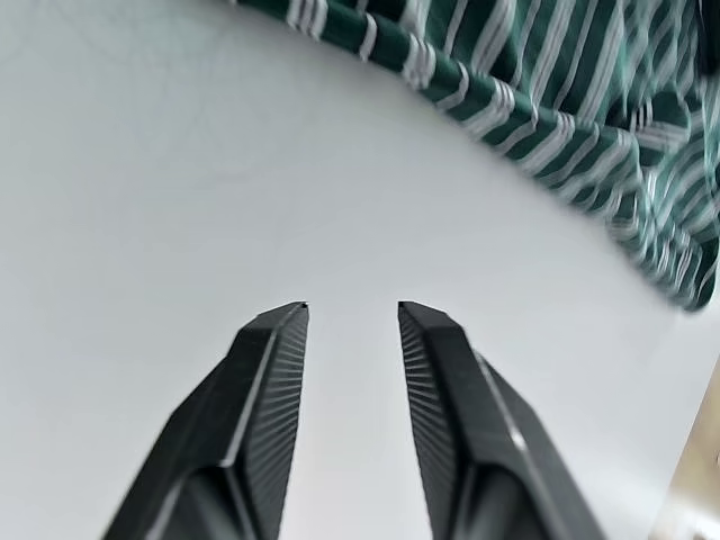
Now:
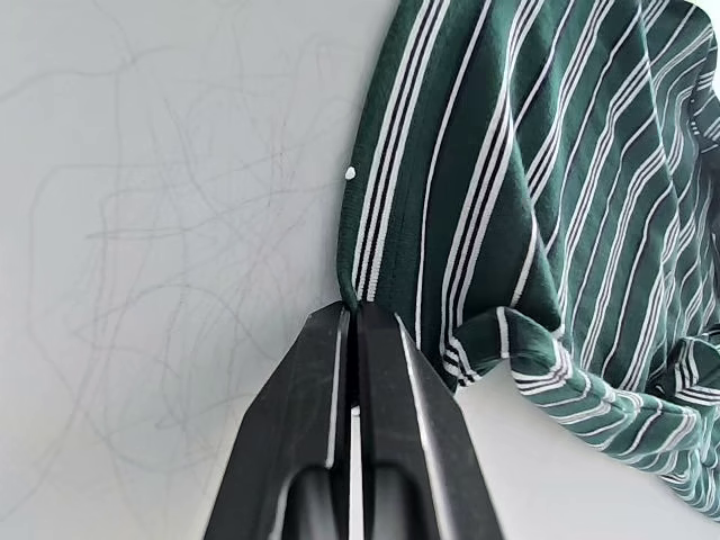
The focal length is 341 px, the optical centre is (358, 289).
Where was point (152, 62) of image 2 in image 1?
out of view
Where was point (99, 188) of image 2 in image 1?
out of view
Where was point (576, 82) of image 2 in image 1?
out of view
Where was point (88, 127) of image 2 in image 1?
out of view
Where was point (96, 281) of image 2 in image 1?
out of view
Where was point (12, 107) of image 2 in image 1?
out of view
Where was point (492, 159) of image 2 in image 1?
out of view
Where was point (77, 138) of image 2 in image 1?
out of view
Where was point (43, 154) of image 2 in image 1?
out of view
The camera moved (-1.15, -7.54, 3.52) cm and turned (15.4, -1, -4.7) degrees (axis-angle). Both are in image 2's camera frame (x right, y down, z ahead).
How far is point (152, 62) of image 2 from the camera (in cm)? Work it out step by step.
In image 1: out of view, so can't triangulate
Estimated depth: about 7.1 cm
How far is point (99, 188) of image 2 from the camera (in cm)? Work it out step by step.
In image 1: out of view, so can't triangulate
Estimated depth: about 6.8 cm
